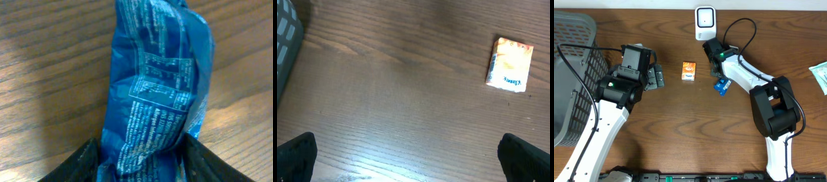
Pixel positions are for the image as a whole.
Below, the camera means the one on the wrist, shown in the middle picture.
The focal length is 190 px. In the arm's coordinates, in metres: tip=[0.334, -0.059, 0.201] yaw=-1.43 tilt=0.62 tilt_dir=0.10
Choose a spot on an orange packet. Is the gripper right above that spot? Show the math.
Orange packet: pixel (509, 64)
Going straight down, the gripper lands at: (401, 119)
Offset right in the picture ≈ 0.166 m
Offset up in the picture ≈ 0.086 m
Picture right, in the arm's axes = (cos(yaw), sin(yaw)) = (cos(-1.43), sin(-1.43)) = (0.140, -0.990)
Picture up, in the arm's axes = (-sin(yaw), cos(yaw)) = (0.990, 0.140)
Move = offset right × picture right + offset up × picture up = 0.166 × (0.140, -0.990) + 0.086 × (0.990, 0.140) = (0.108, -0.152) m
Target = tip + move = (0.334, -0.059) + (0.108, -0.152) = (0.442, -0.211) m
Distance to move = √(0.108² + (-0.152)²) = 0.186 m
Lined up (within 0.02 m)? 0.186 ≥ 0.02, so no
